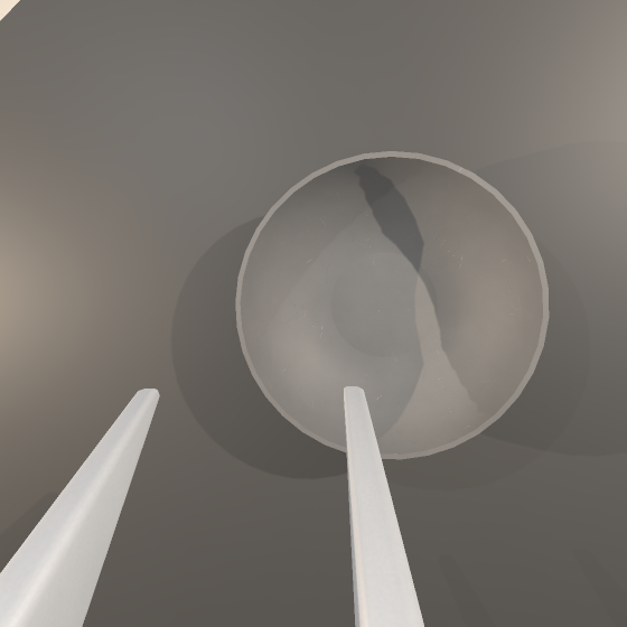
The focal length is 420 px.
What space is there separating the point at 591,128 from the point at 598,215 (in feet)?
0.173

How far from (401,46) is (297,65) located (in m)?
0.068

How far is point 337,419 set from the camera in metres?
0.264

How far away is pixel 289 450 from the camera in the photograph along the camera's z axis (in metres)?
0.302

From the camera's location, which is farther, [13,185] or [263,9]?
[13,185]

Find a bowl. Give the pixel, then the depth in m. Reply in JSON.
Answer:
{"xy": [393, 302], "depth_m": 0.278}

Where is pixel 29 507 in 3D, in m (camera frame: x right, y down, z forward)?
(-0.232, 0.159, 0.343)

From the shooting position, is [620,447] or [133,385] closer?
[620,447]

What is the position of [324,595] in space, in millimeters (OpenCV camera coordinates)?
(8, 206, 307)

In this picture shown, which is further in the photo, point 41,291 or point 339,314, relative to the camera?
point 41,291

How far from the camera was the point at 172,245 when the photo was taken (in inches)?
12.00

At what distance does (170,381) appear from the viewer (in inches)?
12.34

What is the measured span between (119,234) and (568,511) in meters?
0.364

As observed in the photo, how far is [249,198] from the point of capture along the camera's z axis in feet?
0.960

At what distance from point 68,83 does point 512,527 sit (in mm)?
443

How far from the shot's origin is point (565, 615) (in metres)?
0.279

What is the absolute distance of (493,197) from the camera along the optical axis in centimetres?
22.3

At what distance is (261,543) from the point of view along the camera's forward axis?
1.022 feet
